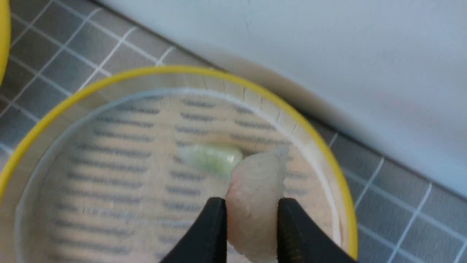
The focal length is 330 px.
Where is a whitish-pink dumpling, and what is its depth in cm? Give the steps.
Location: (255, 193)
Edges: (225, 199), (277, 205)
Apparent size = √((277 - 225)² + (205 - 199)²) = 52 px
True size ≈ 1.8 cm
Distance = focal length × true size / apparent size = 330 × 1.8 / 52 = 11.4 cm
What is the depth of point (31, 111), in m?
0.31
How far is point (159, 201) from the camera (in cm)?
27.3
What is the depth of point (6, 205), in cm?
27.2
